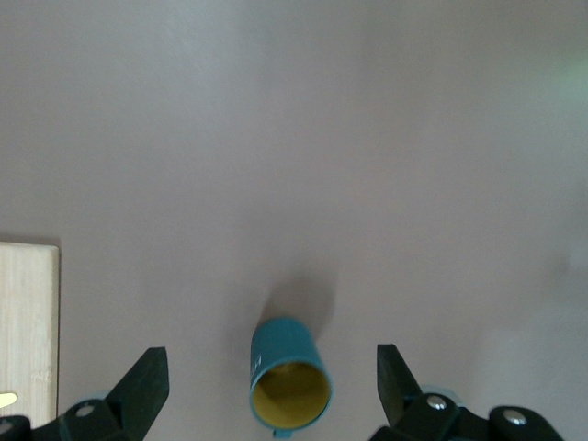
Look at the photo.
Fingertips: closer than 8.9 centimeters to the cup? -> nope
